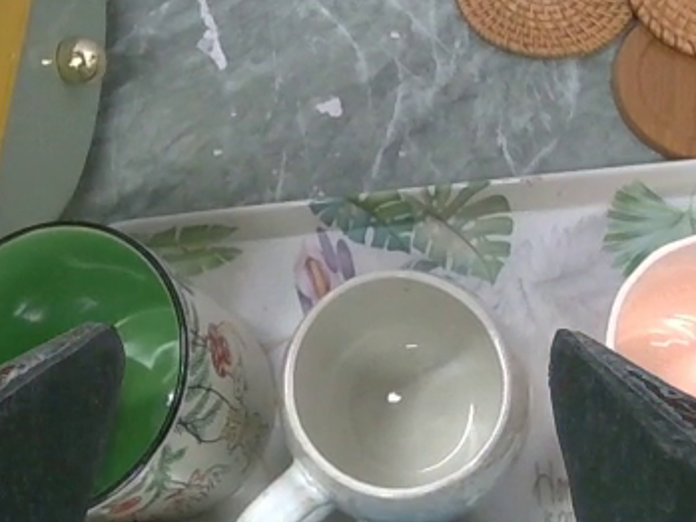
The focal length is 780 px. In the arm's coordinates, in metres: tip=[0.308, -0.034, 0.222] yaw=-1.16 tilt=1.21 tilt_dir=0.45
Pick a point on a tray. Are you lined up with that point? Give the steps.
Tray: pixel (545, 246)
Where the gripper would land, going straight down: (423, 454)
Offset right in the image ≈ 0.058 m
Offset up in the image ≈ 0.095 m
Image right, in the arm's axes = (cos(yaw), sin(yaw)) = (cos(-1.16), sin(-1.16)) = (0.399, -0.917)
Image up, in the arm's axes = (-sin(yaw), cos(yaw)) = (0.917, 0.399)
Move = offset right × image right + offset up × image up = 0.058 × (0.399, -0.917) + 0.095 × (0.917, 0.399) = (0.110, -0.015) m
Goal = tip + move = (0.308, -0.034) + (0.110, -0.015) = (0.418, -0.049) m
Length of the move = √(0.110² + (-0.015)²) = 0.111 m
Lined up (within 0.02 m)? 0.111 ≥ 0.02, so no
